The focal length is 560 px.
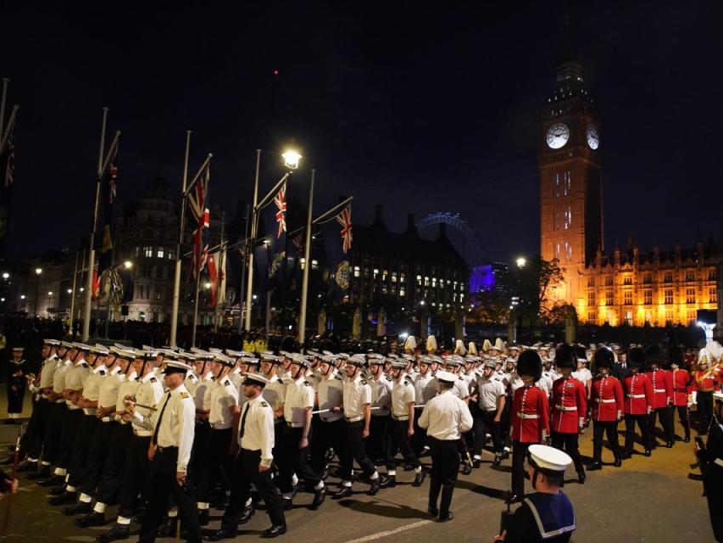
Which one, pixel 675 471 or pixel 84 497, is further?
pixel 675 471

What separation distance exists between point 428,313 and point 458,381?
99.5ft

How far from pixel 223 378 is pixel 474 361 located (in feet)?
30.5

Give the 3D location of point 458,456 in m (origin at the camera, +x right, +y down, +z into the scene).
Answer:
(1.53, 2.93, 8.80)

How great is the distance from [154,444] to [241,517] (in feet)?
6.41

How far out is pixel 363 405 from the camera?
33.9 ft

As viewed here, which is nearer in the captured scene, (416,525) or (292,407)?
(416,525)

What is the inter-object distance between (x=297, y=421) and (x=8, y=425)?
968 centimetres

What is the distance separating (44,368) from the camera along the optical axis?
11.4 meters

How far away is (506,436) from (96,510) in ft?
31.3

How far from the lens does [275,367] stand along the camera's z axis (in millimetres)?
10970

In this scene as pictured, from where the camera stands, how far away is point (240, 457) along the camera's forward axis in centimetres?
810

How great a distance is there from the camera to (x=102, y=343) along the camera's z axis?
54.4 ft

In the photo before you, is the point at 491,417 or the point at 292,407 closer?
the point at 292,407

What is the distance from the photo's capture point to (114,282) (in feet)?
95.7

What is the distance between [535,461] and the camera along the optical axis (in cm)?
431

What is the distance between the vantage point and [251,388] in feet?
26.7

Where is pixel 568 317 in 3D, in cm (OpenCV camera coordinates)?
(1863, 417, 4972)

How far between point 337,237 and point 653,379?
11322mm

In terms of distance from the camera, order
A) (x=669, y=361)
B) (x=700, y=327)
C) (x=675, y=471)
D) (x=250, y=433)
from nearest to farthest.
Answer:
(x=250, y=433) < (x=675, y=471) < (x=669, y=361) < (x=700, y=327)

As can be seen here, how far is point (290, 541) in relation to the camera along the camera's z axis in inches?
301

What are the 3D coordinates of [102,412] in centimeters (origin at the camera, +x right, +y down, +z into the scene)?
(-412, 224, 894)

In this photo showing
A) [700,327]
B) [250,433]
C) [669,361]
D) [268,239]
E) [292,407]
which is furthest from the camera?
[700,327]
